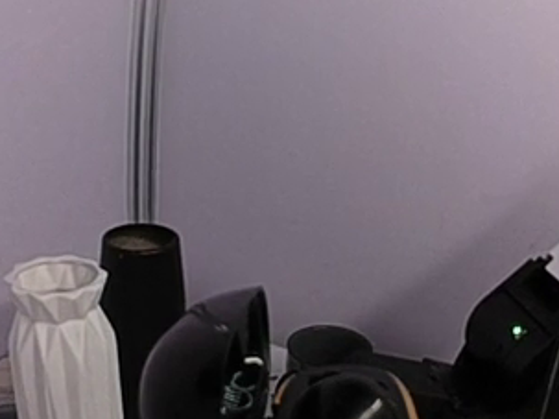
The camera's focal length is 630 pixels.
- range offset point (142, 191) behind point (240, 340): 31 in
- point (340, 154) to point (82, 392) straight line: 18 in
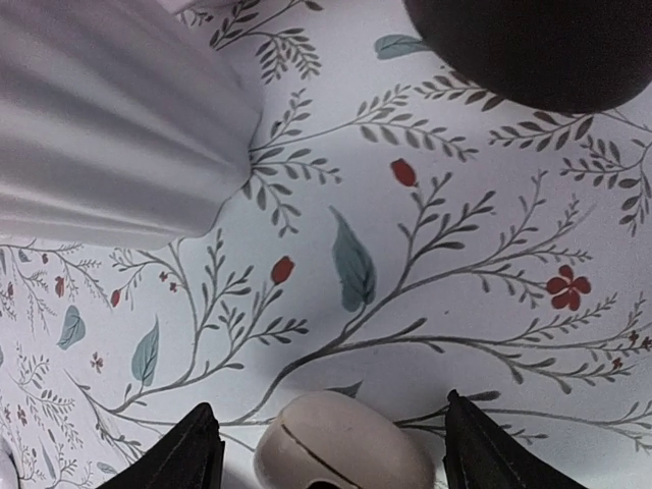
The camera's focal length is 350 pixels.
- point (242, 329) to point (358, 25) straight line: 5 in
